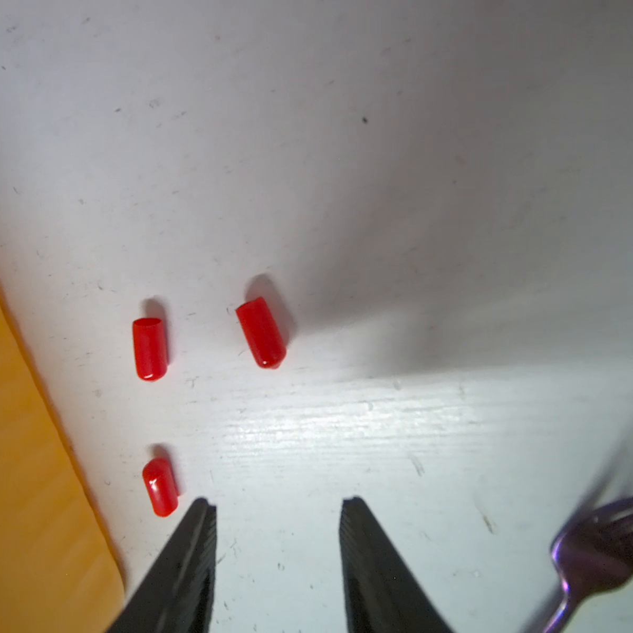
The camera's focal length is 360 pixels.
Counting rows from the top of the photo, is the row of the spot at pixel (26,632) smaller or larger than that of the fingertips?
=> The row number is larger for the spot at pixel (26,632).
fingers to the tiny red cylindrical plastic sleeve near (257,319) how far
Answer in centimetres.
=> Looks like 5.7 cm.
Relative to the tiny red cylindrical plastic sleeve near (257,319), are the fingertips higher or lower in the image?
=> The fingertips are lower in the image.
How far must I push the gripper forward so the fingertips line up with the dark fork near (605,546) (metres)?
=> 0.010 m in the pointing direction.
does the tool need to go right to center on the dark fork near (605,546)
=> Yes.
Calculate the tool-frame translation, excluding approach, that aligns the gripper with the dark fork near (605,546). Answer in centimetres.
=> You'd move 10.7 cm right and 2.6 cm down.
